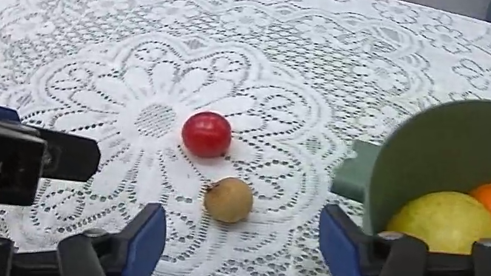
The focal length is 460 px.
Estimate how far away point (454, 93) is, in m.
0.39
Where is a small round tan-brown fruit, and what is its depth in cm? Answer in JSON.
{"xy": [229, 196], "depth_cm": 25.1}
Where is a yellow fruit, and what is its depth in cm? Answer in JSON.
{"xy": [448, 221], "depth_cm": 19.4}
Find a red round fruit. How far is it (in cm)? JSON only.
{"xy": [206, 133], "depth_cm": 29.1}
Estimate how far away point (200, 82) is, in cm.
37.1
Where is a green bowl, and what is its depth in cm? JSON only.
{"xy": [468, 145], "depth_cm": 24.1}
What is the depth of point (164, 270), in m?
0.23
